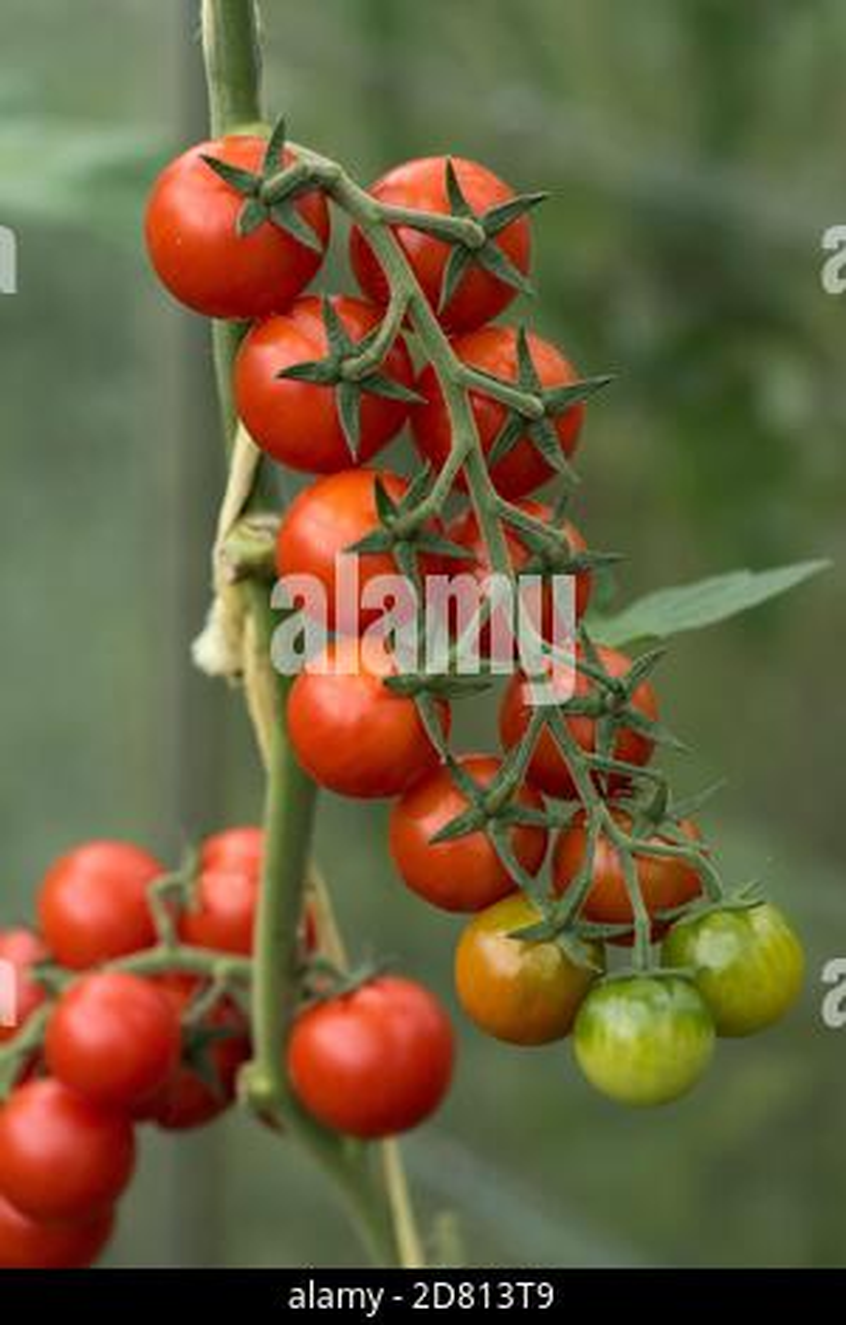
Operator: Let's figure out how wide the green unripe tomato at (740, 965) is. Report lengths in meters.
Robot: 0.021 meters
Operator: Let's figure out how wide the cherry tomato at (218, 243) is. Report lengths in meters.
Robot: 0.029 meters
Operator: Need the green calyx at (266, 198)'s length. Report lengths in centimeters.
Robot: 2.2 centimeters
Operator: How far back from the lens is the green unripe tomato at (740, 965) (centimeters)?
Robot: 54.1 centimeters
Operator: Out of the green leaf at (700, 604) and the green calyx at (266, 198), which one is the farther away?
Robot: the green leaf
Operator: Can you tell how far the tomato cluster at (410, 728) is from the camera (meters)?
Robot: 0.559 meters
